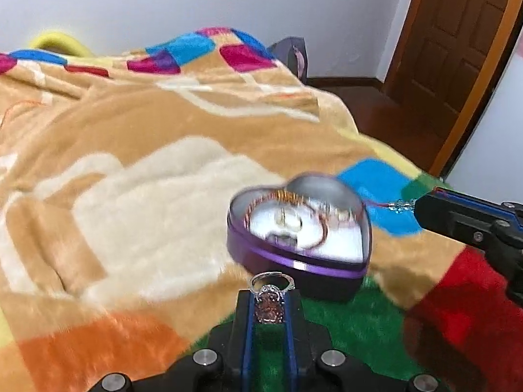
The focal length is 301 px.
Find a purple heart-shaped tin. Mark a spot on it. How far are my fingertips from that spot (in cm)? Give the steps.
Where the fingertips would meet: pixel (270, 303), depth ≈ 13.1 cm
Purple heart-shaped tin: pixel (295, 259), depth ≈ 17.4 cm
Ahead = object depth - fingertip depth = 17.4 - 13.1 = 4.3 cm
Right of the fingertips ≈ 1.4 cm
Down from the fingertips ≈ -1.5 cm
Distance = √(ahead² + right² + down²) = √(4.3² + 1.4² + (-1.5)²) = 4.8 cm
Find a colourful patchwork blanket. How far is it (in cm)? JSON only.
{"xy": [123, 202], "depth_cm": 22.6}
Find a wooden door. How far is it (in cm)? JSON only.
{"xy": [470, 8], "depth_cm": 108.0}
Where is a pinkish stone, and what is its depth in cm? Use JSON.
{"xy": [269, 312], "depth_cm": 12.2}
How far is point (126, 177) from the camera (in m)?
0.242
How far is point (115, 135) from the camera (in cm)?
25.6
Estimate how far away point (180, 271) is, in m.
0.190
